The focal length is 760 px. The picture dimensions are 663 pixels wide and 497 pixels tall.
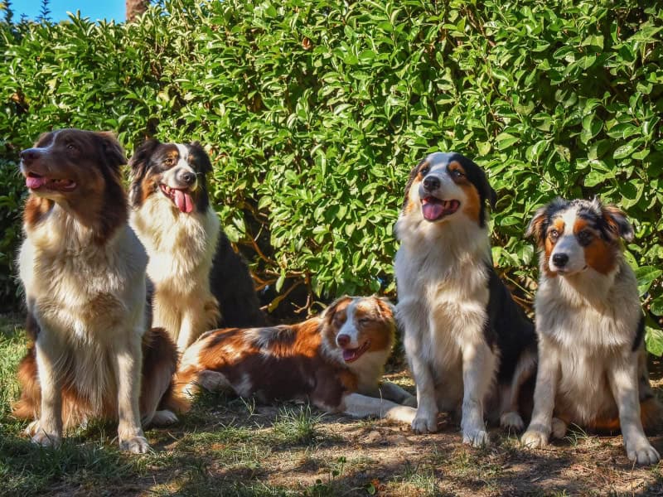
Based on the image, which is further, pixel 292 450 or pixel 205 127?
pixel 205 127

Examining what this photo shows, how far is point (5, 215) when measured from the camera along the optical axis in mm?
9242

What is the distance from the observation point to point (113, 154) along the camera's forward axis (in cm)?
453

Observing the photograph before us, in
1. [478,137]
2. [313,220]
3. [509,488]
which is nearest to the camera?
[509,488]

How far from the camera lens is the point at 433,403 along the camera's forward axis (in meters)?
4.98

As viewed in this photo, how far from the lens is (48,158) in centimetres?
421

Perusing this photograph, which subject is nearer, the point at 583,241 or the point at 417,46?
the point at 583,241

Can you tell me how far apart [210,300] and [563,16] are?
12.0 feet

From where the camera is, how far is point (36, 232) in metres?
4.42

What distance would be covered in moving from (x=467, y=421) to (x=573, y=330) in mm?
855

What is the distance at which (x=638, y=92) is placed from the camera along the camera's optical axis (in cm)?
510

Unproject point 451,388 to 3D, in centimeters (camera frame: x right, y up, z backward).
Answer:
(80, -94, -510)

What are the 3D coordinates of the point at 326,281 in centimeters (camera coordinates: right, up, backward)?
(-5, -30, -690)

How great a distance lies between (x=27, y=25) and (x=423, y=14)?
233 inches

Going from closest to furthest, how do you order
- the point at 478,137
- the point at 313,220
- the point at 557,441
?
the point at 557,441 < the point at 478,137 < the point at 313,220

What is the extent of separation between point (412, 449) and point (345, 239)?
2.52 metres

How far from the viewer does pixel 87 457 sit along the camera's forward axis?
13.5ft

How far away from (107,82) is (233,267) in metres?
2.89

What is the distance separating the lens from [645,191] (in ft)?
17.3

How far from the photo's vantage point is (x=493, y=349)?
4871mm

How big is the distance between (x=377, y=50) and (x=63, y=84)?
13.0 feet

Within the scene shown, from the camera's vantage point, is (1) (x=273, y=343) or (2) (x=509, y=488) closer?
(2) (x=509, y=488)

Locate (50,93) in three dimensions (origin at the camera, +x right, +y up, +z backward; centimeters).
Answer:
(-320, 177, -864)
